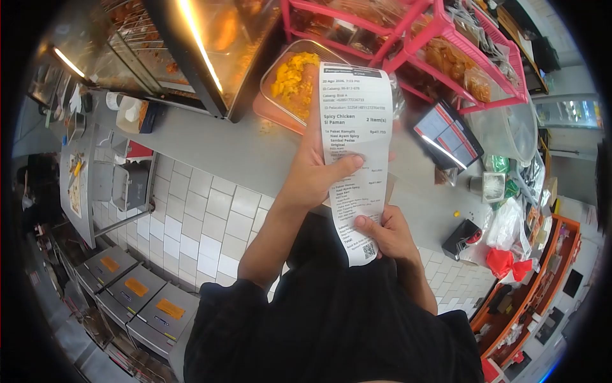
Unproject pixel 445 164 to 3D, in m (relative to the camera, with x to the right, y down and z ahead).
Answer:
(0.442, -0.076, 0.533)

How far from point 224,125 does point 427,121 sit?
1.964 feet

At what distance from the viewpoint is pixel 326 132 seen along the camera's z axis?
216 mm

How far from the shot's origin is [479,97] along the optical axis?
326 mm

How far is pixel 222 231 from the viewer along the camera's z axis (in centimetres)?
146.0

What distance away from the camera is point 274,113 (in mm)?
511

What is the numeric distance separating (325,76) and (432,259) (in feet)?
6.925

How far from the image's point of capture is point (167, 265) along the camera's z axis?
145.3 cm

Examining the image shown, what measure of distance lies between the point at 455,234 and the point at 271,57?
885mm

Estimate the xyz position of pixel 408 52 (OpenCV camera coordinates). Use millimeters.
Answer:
(208, -288, 306)

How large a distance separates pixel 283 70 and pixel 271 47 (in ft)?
0.272

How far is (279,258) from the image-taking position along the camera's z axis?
0.978 ft

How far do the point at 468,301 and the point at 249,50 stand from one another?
3.612 metres

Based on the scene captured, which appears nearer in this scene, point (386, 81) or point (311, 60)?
point (386, 81)

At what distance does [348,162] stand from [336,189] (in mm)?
53

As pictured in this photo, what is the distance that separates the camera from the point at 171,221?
1415mm

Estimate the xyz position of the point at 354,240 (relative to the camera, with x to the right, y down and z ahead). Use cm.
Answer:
(6.3, 7.7, 27.2)

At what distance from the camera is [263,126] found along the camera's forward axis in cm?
52.3

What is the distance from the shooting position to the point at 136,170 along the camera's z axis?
3.398 ft
